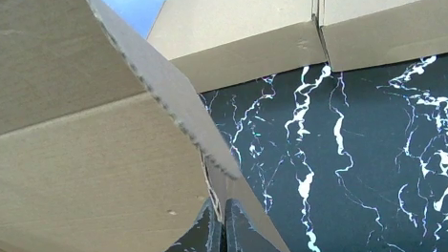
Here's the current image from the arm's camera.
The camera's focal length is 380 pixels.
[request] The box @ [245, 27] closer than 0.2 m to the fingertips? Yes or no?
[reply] no
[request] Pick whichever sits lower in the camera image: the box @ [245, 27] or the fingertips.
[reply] the fingertips
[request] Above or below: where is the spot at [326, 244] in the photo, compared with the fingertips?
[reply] below
